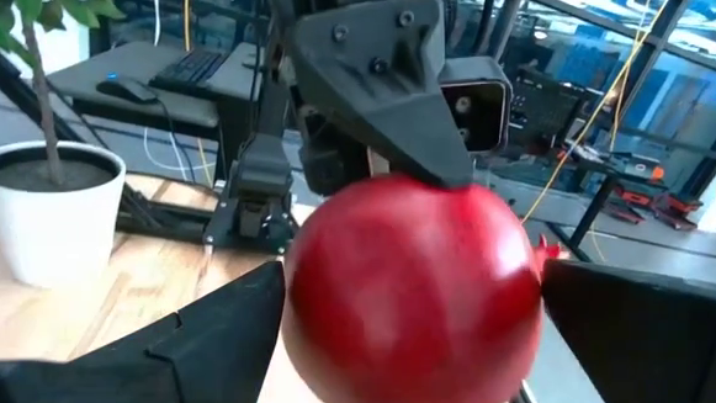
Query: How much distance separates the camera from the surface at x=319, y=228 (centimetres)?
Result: 11.3
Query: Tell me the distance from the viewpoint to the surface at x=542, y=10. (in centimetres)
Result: 339.0
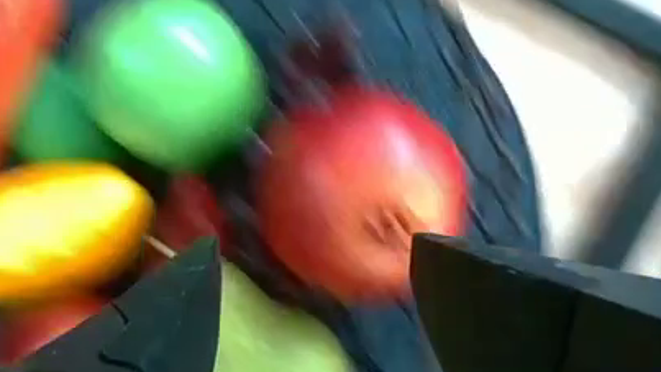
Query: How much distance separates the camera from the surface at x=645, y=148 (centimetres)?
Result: 30.6
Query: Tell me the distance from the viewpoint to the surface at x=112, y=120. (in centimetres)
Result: 22.1
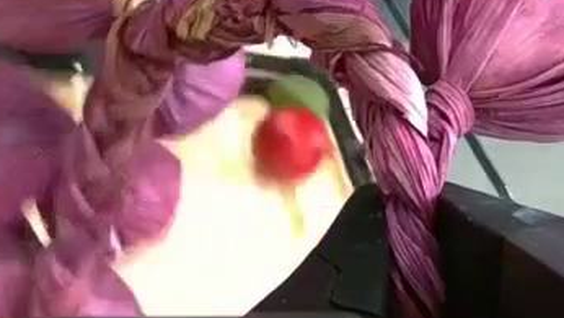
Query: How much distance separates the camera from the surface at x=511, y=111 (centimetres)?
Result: 10.9
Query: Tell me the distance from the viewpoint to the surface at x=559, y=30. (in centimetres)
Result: 10.2
